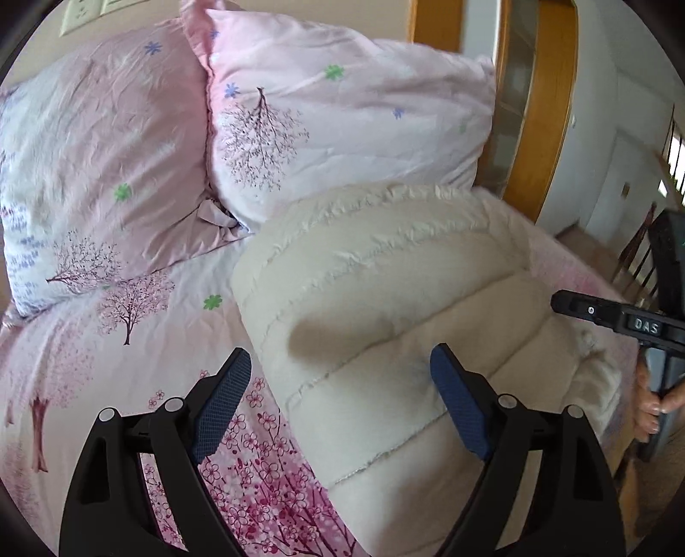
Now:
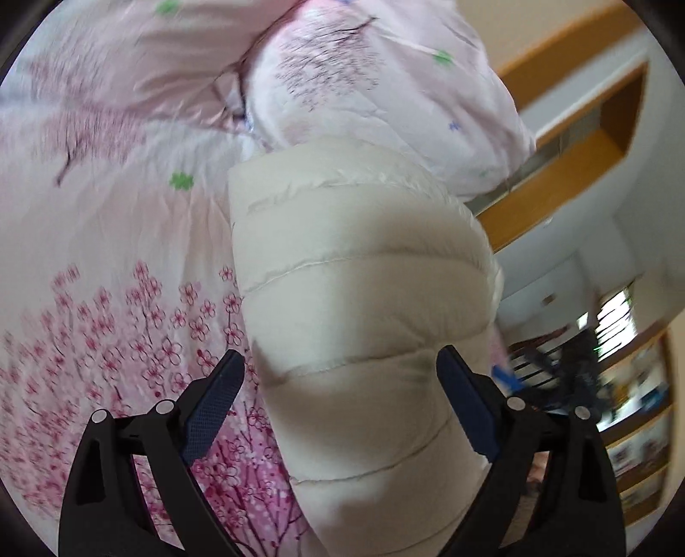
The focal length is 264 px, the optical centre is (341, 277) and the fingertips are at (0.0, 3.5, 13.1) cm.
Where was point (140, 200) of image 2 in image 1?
[187, 330]
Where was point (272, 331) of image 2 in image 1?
[282, 367]
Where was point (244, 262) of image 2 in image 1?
[252, 328]
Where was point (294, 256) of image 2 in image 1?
[282, 303]
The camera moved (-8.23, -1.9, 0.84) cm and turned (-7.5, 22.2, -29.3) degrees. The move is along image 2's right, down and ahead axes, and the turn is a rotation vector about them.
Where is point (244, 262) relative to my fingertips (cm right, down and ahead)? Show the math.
Match in image 1: (252, 328)
Lens distortion: small
Without the rotation = (252, 328) rotated by (7.5, -22.2, 29.3) degrees = (109, 210)
Shift in x = 109 − 244 = -135 px
Pixels from centre = 109 − 341 = -232 px
Depth = (focal length × move right − pixels from centre × move ahead) ÷ shift = (264 × (-8.23) − (-232) × 0.84) ÷ (-135) = (-2172.72 − (-194.88)) ÷ (-135) = -1977.84 ÷ (-135) = 14.7 cm
Right of the camera ≈ -5.7 cm
Down from the camera ≈ -0.9 cm
Offset = (right, down, depth) − fingertips = (-5.7, -0.9, 14.7) − (0.0, 3.5, 13.1) = (-5.7, -4.4, 1.6) cm
Would the fingertips close on that exact spot? no
